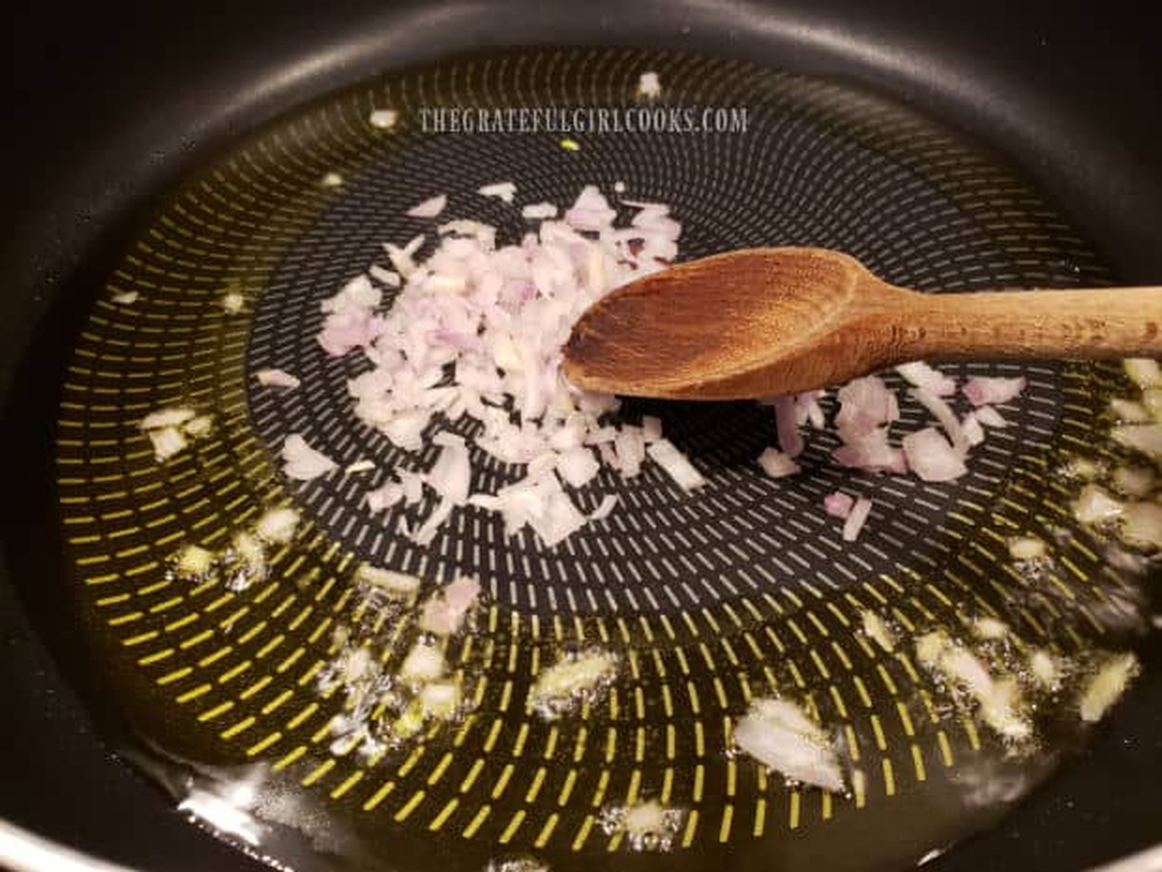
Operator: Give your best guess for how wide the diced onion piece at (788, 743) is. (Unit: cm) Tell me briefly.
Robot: Around 1 centimeter, I'd say.
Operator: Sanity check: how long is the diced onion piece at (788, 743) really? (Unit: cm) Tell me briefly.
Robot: Looks like 2 centimeters.
